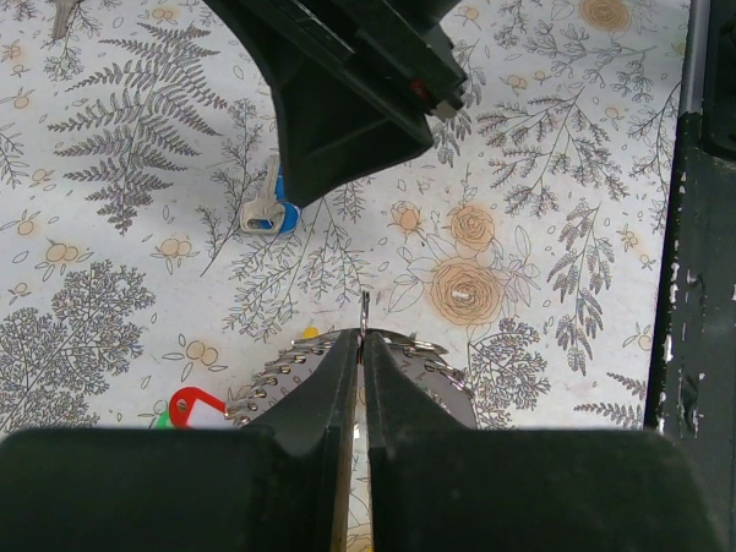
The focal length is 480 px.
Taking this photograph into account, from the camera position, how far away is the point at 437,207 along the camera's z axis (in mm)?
282

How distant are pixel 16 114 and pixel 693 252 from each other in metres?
0.41

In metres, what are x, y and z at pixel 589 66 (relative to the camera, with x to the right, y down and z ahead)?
(0.156, -0.148, 0.333)

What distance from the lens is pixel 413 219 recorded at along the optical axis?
0.28m

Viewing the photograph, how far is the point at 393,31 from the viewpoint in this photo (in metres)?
0.14

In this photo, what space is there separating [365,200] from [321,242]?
0.124 feet

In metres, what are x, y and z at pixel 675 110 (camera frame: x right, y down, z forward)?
(0.211, -0.114, 0.324)

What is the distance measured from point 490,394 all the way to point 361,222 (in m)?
0.12

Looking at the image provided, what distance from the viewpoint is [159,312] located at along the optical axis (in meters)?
0.25

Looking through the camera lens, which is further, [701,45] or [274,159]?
[701,45]

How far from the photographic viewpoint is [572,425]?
0.788 feet

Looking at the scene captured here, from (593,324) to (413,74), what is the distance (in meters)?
0.18

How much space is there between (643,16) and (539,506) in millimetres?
436

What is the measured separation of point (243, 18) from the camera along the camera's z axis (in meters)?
0.14

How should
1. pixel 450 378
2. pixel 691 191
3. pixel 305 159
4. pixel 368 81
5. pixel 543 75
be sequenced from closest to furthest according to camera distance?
pixel 368 81 → pixel 305 159 → pixel 450 378 → pixel 691 191 → pixel 543 75

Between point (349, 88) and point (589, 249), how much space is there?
18.1 cm

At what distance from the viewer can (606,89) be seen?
327mm

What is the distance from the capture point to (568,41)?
1.119ft

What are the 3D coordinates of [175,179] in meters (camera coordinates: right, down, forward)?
(-0.111, -0.056, 0.276)

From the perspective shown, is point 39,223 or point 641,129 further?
point 641,129

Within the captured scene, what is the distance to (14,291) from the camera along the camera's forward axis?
0.802 feet

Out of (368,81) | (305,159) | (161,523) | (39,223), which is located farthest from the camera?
(39,223)

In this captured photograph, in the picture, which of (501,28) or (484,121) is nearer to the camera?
(484,121)
